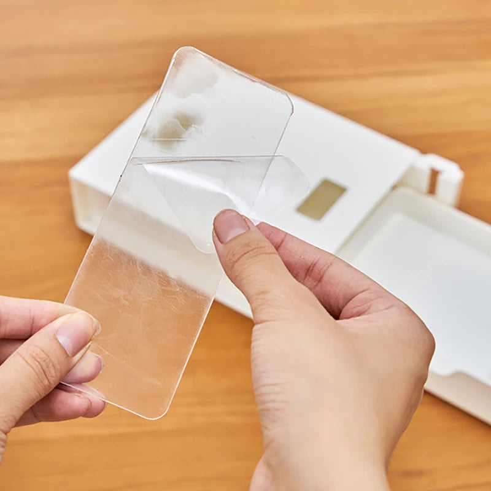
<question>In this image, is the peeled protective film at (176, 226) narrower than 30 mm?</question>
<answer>No</answer>
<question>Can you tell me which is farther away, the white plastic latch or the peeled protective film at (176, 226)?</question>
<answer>The white plastic latch</answer>
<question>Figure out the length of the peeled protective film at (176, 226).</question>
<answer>156 mm</answer>
